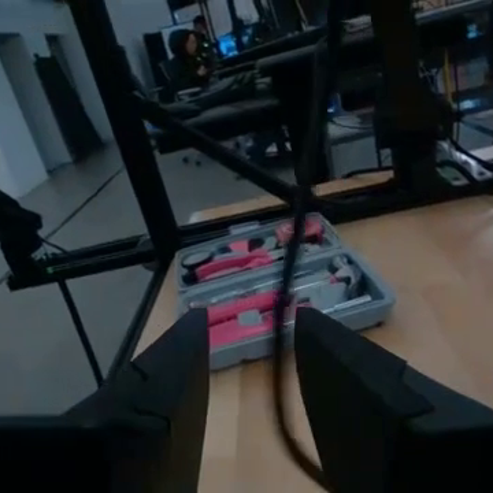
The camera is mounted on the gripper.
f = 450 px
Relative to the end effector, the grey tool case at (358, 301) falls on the right.
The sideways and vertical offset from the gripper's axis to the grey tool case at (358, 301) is 0.120 metres to the right and 0.129 metres down.
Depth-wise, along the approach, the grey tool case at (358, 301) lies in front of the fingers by 0.259 metres.
